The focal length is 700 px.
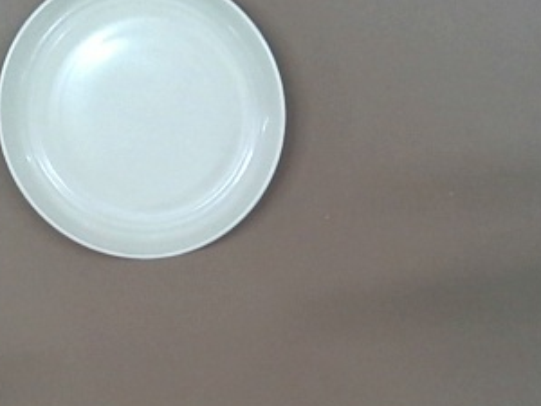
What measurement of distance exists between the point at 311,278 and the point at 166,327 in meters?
0.12

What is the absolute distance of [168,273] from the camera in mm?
530

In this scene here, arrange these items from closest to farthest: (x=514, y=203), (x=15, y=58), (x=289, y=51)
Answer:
(x=15, y=58)
(x=289, y=51)
(x=514, y=203)

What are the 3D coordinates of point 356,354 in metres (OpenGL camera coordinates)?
(0.068, -0.121, -0.558)

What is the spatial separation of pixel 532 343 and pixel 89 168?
1.225ft

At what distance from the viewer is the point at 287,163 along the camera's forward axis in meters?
0.52

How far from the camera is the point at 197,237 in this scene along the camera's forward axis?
1.665 ft

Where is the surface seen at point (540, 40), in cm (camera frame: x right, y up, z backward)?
(18.8, 11.3, -51.8)

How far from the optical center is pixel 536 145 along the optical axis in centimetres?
53.4

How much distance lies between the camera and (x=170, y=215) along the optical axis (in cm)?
51.3

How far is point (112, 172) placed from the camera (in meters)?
0.51

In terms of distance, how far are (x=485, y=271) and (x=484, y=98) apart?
0.432ft

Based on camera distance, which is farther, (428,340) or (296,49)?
(428,340)

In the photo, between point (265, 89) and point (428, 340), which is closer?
point (265, 89)

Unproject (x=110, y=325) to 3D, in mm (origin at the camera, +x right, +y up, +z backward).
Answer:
(-126, -96, -535)

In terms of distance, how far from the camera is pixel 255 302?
541 mm

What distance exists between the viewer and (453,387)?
0.57 metres

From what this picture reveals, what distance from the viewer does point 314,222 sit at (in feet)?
1.74

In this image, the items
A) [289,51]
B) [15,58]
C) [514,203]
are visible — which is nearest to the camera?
[15,58]

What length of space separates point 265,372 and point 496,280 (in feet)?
0.64

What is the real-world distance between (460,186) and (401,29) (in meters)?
0.12

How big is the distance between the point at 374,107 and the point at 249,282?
6.26 inches

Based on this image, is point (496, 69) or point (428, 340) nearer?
point (496, 69)
